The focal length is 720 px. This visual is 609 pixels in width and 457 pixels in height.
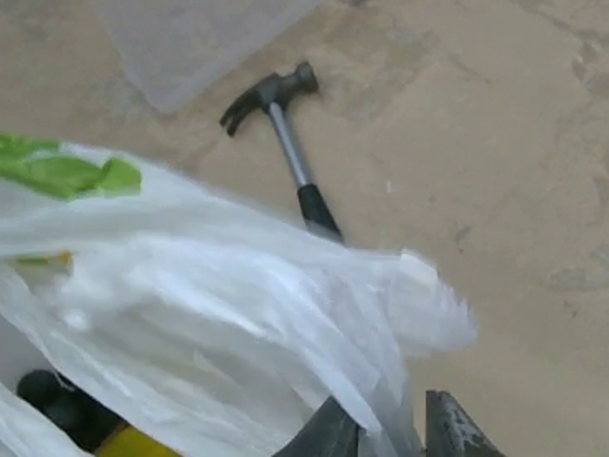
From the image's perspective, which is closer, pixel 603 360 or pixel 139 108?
pixel 603 360

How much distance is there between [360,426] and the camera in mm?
122

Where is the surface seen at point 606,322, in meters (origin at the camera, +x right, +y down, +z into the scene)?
(0.148, 0.046, 0.333)

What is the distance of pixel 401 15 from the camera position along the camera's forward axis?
0.47 m

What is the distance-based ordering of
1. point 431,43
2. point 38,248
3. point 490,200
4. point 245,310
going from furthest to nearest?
point 431,43
point 490,200
point 38,248
point 245,310

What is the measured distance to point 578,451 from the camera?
0.31m

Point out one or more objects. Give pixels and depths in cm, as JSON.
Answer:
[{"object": "hammer", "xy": [289, 146], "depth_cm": 43.1}]

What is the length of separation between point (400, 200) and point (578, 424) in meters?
0.16

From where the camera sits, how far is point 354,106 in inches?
17.46

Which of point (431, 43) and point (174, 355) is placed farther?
point (431, 43)

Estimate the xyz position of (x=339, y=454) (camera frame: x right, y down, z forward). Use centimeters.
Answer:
(0.5, 3.3, 10.1)

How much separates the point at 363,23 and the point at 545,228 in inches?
7.47

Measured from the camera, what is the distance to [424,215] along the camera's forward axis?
393 mm

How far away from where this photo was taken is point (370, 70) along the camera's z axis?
17.85 inches

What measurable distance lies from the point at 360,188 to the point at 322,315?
270 millimetres

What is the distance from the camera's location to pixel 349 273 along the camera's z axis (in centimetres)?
15.4

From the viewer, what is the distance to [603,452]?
0.31 meters

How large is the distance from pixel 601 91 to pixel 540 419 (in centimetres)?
19.3
